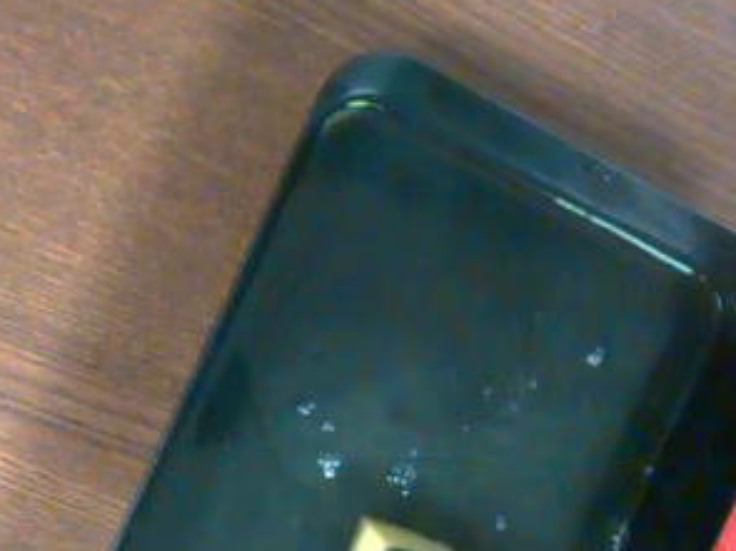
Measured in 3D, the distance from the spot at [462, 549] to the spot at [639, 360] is 98 millimetres.
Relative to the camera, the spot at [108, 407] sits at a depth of 271 millimetres.
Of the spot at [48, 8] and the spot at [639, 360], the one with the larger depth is the spot at [639, 360].
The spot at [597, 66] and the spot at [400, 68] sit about 98 millimetres from each other.
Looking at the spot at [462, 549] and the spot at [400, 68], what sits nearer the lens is the spot at [400, 68].
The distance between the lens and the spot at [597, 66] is 323 millimetres.
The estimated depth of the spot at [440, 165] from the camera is 301 millimetres.
